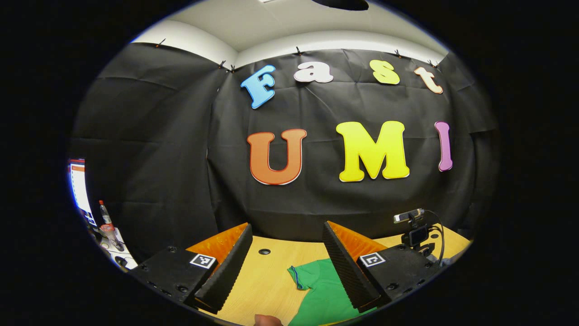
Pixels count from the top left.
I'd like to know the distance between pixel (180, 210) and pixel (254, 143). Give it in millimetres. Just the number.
570
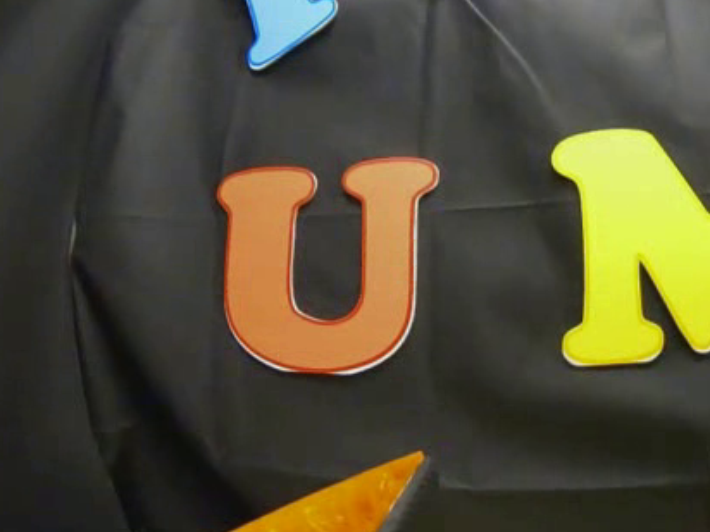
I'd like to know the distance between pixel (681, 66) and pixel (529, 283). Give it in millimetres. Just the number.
362
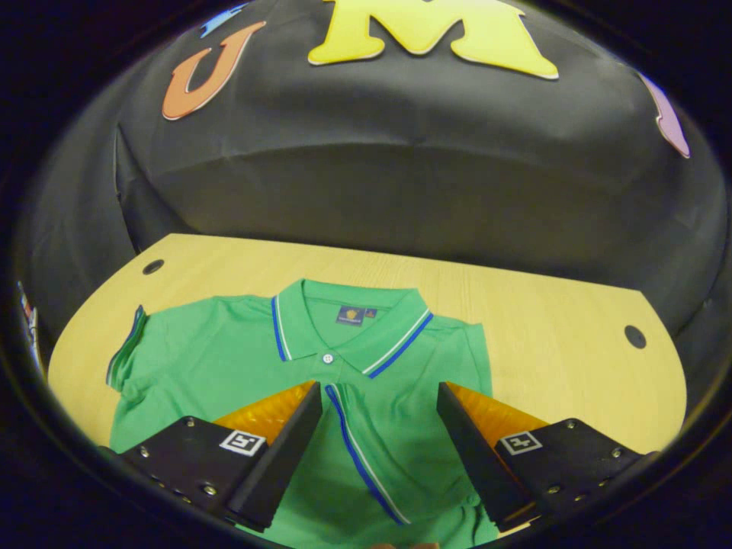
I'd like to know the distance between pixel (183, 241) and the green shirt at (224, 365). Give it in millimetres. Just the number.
436
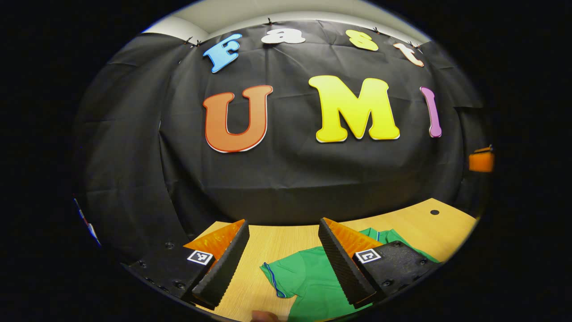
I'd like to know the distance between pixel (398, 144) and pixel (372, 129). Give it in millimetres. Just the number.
130
